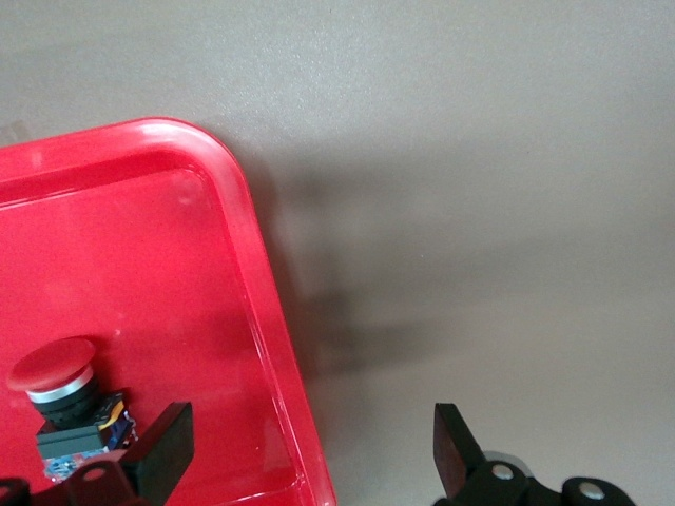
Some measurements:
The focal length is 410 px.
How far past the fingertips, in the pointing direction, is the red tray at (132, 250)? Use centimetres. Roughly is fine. 6 centimetres
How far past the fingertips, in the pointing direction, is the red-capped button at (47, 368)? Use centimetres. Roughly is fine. 4 centimetres
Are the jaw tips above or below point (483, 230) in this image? below
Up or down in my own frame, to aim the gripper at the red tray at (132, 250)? up
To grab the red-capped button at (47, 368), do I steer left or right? left
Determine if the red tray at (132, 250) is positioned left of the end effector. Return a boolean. true
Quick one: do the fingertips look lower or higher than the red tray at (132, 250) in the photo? lower
